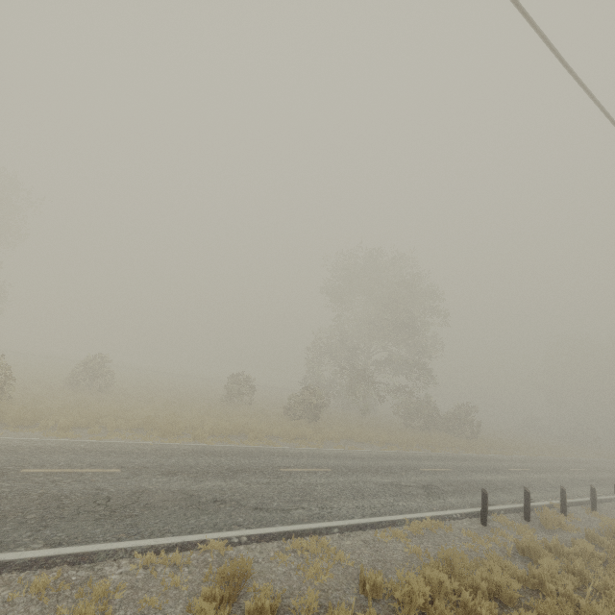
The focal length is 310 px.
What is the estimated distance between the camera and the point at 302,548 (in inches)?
273

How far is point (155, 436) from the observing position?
13531mm

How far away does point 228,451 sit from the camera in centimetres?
1278

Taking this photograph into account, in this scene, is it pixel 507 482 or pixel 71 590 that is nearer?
pixel 71 590

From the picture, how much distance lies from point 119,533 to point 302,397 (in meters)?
19.3

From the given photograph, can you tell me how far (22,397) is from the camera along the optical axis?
53.6 ft

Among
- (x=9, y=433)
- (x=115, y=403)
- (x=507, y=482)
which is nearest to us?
(x=9, y=433)

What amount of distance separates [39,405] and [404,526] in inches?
736

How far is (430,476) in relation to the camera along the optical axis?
45.0 ft

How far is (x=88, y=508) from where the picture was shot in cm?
671

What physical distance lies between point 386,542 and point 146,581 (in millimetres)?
5505

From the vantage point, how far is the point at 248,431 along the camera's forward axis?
16.5 metres

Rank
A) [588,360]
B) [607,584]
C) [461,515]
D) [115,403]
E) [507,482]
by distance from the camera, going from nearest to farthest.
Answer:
[607,584]
[461,515]
[507,482]
[115,403]
[588,360]

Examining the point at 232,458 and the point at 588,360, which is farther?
the point at 588,360

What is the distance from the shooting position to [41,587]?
4.64m

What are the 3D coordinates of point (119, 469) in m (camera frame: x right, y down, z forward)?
(-5.47, 4.72, 8.96)

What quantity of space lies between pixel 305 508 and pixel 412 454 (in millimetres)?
12179

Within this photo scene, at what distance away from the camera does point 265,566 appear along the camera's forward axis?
20.0 ft

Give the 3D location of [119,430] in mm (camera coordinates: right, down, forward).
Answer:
(-8653, 5643, 14164)

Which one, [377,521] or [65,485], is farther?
[377,521]
